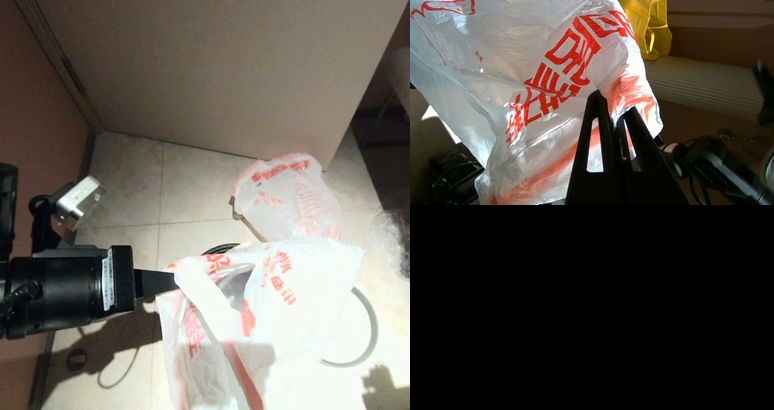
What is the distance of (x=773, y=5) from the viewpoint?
80.0 cm

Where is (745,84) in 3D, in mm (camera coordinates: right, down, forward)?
(435, -49, 721)

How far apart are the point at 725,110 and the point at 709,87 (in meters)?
0.080

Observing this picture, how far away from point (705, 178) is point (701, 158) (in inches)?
2.02

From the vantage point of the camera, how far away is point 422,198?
2.007 feet

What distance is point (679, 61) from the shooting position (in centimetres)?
83.8

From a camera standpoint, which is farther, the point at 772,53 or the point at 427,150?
the point at 772,53

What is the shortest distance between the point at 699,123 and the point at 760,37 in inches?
13.63

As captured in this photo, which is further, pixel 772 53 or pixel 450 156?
pixel 772 53

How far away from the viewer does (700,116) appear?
2.851 feet

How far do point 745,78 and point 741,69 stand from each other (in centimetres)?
4.7

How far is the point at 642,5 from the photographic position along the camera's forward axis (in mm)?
699

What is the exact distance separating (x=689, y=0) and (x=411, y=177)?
1026 millimetres

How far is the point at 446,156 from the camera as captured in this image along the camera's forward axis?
1.972 feet

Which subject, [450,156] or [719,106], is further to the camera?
[719,106]

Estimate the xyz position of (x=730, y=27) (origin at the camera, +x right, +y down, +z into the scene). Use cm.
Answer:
(48.2, -26.3, 88.8)

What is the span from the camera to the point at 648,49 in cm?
82.0

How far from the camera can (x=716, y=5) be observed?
886 millimetres

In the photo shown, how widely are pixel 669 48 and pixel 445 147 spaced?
793mm

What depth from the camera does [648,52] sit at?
2.682 ft

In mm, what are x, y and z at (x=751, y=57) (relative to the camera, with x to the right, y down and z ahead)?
(554, -157, 882)
